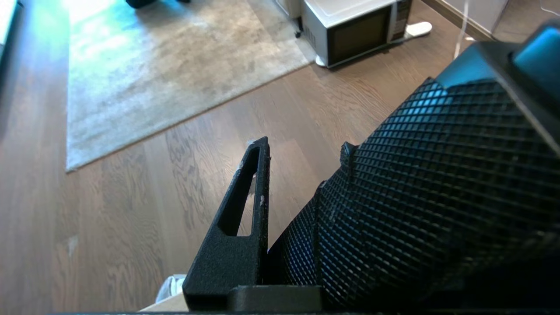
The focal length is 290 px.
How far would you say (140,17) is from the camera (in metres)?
2.339

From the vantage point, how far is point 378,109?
1411mm

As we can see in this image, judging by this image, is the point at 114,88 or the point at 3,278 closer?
the point at 3,278

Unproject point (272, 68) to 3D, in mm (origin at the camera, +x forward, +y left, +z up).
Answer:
(1715, 41, 559)

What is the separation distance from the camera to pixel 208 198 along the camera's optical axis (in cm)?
138.5

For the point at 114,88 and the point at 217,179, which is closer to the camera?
the point at 217,179

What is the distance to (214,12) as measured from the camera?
2145 mm

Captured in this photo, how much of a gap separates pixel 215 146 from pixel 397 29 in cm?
116.6

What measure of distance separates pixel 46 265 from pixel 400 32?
2.199 meters

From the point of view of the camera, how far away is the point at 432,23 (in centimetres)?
161.0

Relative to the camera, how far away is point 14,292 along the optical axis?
1.342m

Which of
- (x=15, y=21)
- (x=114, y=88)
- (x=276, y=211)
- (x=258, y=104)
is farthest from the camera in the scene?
(x=15, y=21)

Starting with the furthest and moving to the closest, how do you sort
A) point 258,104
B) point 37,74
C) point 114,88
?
point 37,74
point 114,88
point 258,104

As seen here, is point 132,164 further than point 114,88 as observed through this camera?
No

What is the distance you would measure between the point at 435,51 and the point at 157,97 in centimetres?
168.3

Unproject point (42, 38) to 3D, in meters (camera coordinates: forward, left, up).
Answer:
(2.476, 2.105, 1.070)

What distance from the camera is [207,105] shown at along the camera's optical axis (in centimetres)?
168.2

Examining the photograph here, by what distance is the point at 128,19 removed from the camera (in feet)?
7.746

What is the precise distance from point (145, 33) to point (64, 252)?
1.678 m

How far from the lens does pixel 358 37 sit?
145.7 centimetres

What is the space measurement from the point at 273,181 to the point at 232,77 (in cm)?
80.0

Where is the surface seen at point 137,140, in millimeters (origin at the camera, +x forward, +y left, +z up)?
(1659, 845, 112)

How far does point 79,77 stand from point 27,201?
99.0 cm
